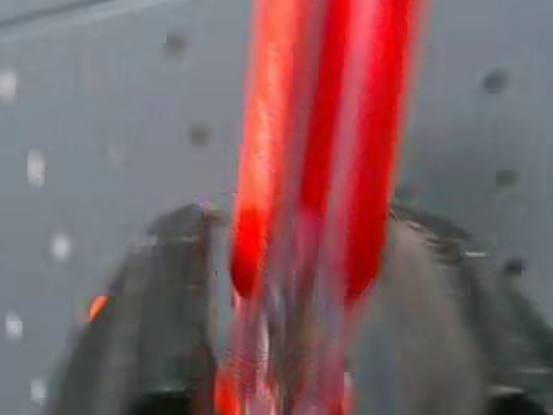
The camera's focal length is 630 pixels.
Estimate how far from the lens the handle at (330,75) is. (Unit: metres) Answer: Somewhere near 0.092 m.
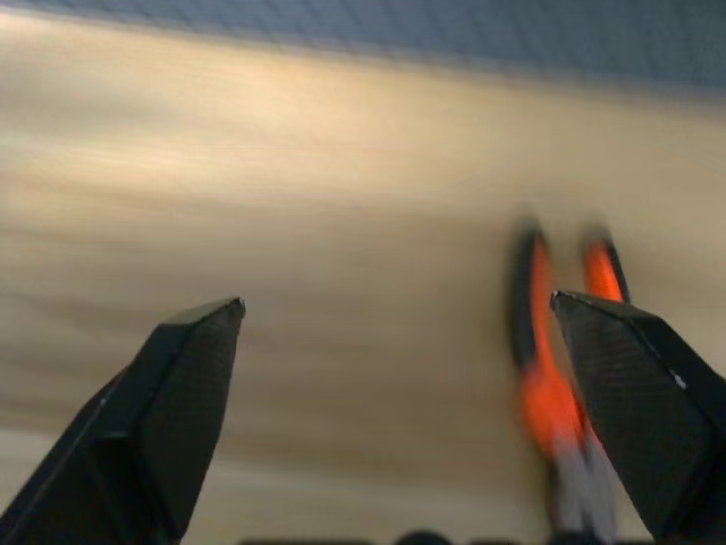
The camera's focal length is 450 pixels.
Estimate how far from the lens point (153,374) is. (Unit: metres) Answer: Somewhere near 0.067 m.
